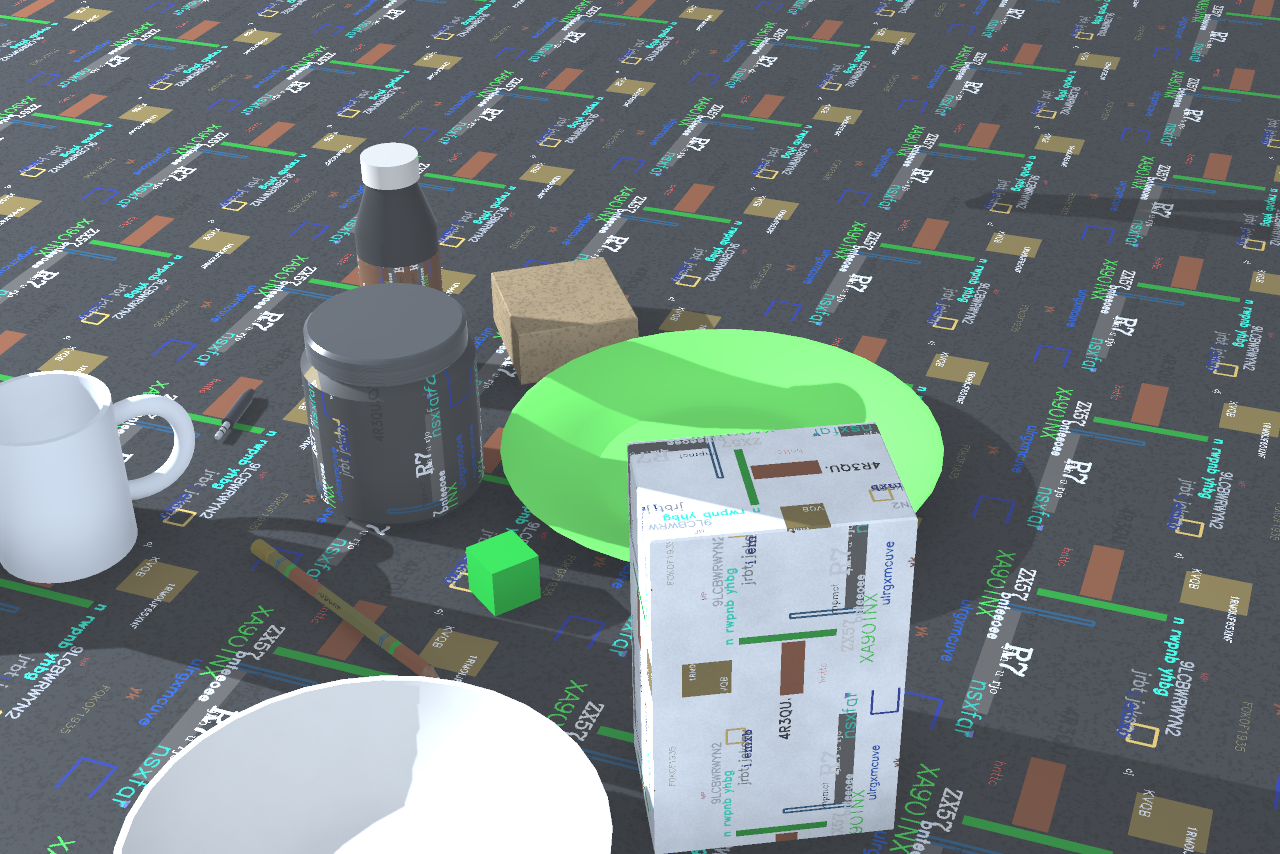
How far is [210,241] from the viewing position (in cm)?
119.9

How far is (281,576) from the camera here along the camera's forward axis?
0.90 metres

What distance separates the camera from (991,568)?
2.954 ft

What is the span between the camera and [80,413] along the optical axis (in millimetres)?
924

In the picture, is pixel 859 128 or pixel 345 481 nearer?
pixel 345 481

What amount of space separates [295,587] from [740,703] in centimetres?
27.6

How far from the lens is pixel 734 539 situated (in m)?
0.67

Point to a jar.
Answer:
[392,404]

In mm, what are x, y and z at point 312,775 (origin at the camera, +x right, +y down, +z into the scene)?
(-133, 142, 770)

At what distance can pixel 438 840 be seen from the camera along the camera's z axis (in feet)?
2.46

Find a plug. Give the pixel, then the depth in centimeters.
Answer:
(235, 412), 101.6 centimeters

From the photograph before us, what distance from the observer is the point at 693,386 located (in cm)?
102.6

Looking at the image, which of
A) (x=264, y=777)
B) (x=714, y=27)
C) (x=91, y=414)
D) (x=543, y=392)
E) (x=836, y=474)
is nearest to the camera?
(x=836, y=474)

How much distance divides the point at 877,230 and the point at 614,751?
0.50 m

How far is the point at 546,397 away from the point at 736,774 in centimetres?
31.8

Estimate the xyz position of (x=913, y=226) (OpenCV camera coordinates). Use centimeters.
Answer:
(17.4, -12.7, 120.1)

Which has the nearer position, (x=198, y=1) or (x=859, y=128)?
(x=859, y=128)

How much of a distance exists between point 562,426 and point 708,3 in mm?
660

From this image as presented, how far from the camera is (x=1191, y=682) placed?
0.83 m
